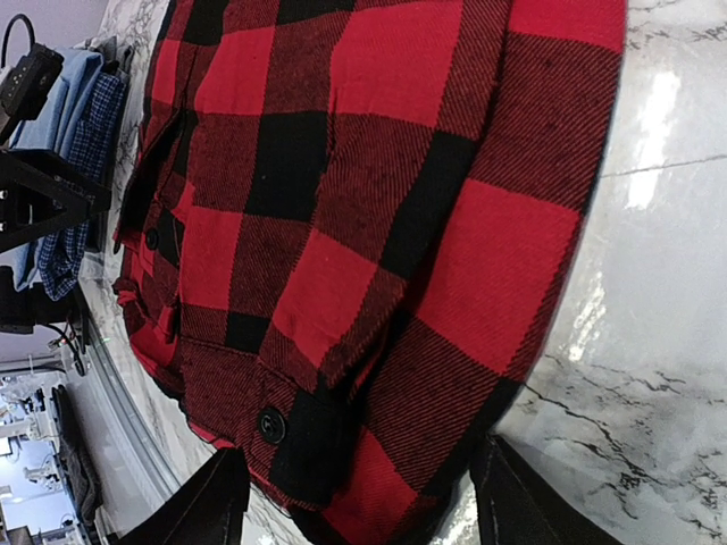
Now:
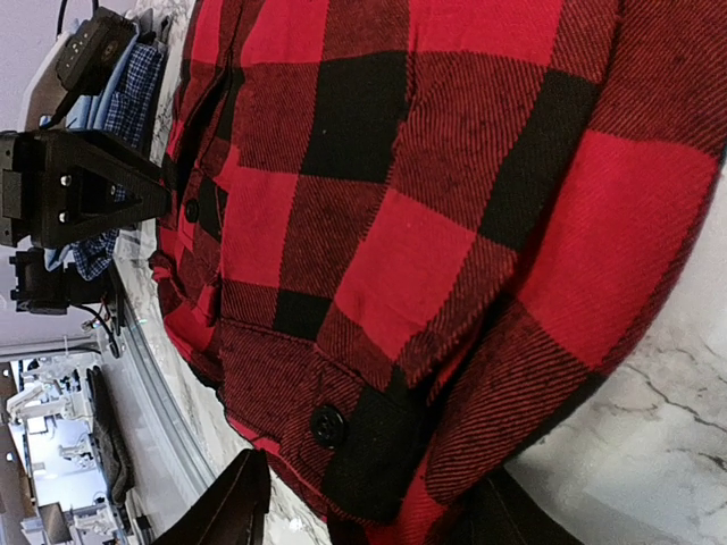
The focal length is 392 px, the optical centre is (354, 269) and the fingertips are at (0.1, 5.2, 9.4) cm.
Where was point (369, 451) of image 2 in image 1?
[305, 444]
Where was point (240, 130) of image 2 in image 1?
[194, 168]
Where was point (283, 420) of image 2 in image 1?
[235, 422]
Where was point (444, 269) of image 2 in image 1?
[353, 294]
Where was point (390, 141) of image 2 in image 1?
[314, 188]
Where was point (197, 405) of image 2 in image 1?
[161, 417]
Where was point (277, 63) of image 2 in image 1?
[226, 113]
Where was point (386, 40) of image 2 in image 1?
[312, 101]
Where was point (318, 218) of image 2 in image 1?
[259, 251]
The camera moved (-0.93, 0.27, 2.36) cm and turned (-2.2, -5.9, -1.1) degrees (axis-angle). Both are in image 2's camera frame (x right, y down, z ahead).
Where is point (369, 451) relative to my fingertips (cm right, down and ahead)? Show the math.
In image 1: (305, 444)
Lens distortion: too large to triangulate
Depth ~ 9.2 cm
Right of the camera ~ 0.4 cm
Down from the camera ~ 4.6 cm
Offset = (right, down, depth) - fingertips = (0.4, 4.6, 9.2) - (0.1, 5.2, 9.4) = (0.3, -0.6, -0.2) cm
Would the fingertips close on that exact spot? yes
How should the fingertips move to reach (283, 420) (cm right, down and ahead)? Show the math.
In image 1: (235, 422)
Lens distortion: too large to triangulate
Depth ~ 11.5 cm
Right of the camera ~ -2.2 cm
Down from the camera ~ 4.7 cm
Offset = (right, down, depth) - fingertips = (-2.2, 4.7, 11.5) - (0.1, 5.2, 9.4) = (-2.3, -0.5, 2.1) cm
Would the fingertips close on that exact spot? no
